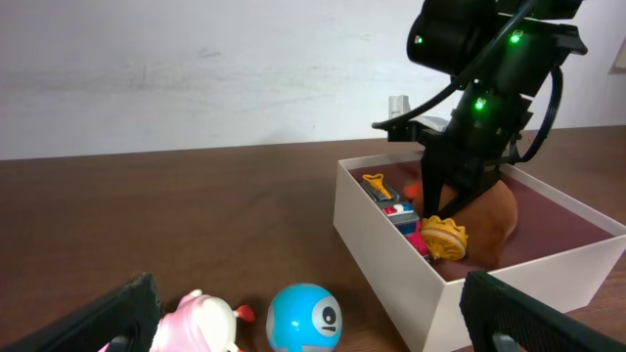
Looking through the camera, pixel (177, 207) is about 432 mm away.
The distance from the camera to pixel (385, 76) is 614 mm.
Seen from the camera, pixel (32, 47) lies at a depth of 477 mm.
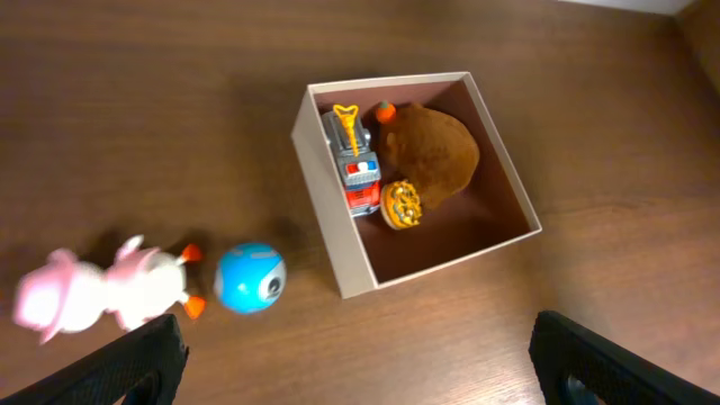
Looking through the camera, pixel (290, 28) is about 466 mm away.
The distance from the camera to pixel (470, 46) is 568 mm.
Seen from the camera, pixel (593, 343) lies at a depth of 73 mm.
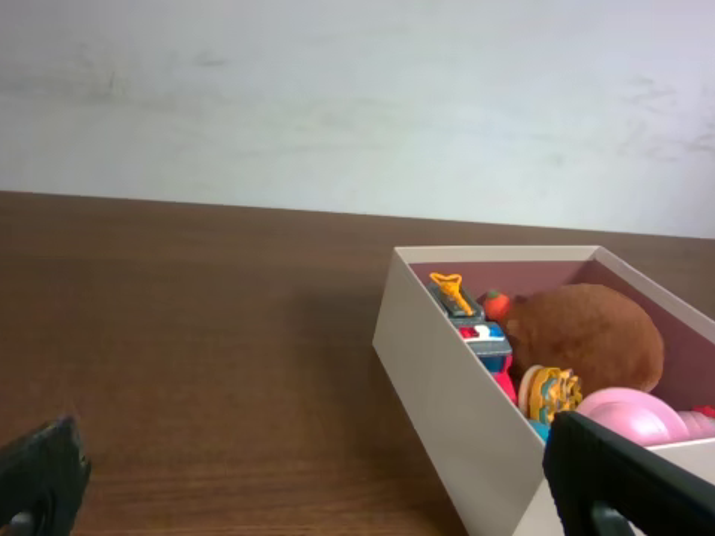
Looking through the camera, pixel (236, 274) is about 465 mm away.
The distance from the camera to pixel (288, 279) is 475 mm.
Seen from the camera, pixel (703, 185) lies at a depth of 723 mm.
